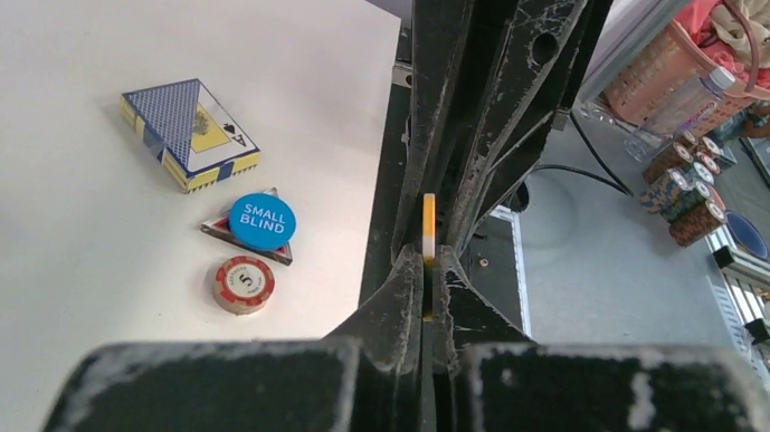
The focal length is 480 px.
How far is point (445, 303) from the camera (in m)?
0.096
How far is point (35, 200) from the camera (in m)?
0.311
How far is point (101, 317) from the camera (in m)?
0.291
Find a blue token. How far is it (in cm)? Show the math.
Pixel: (263, 223)
Edges: (234, 203), (288, 239)
Span in the image = √((288 − 234)² + (239 − 203)²) = 65 px
Physical span ≈ 4.9 cm
Distance from the camera = focal length × physical span / span in the image = 480 × 4.9 / 65 = 36.2 cm
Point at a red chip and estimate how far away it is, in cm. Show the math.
Pixel: (243, 290)
Edges: (215, 285), (274, 285)
Span in the image = 274 − 215 = 59 px
Physical span ≈ 3.9 cm
Distance from the camera = focal length × physical span / span in the image = 480 × 3.9 / 59 = 31.7 cm
